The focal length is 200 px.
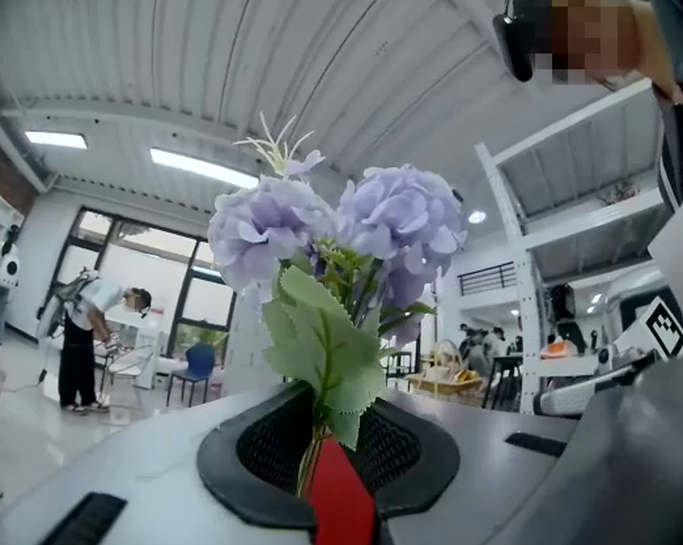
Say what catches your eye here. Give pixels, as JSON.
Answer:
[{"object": "green leaf", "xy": [319, 345]}]

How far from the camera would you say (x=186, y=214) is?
2654 mm

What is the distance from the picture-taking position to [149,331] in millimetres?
1754

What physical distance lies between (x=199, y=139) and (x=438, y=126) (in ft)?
7.83

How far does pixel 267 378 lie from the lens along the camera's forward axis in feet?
7.86

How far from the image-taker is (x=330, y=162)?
2022 mm

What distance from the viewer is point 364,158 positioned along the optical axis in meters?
1.95

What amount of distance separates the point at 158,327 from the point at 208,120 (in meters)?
2.48

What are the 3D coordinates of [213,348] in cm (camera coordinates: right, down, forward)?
(-154.3, 92.4, 200.6)

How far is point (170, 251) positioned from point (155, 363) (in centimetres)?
184.4

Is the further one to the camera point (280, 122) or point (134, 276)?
point (134, 276)

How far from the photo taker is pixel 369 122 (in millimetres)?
1567

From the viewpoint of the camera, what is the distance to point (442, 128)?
1.52 meters

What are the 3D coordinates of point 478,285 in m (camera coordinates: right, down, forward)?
(4.318, 0.363, 5.687)

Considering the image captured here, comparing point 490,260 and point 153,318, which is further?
point 490,260

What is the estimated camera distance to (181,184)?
2.19m

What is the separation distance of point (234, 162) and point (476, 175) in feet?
9.06

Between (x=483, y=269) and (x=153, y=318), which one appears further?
(x=483, y=269)
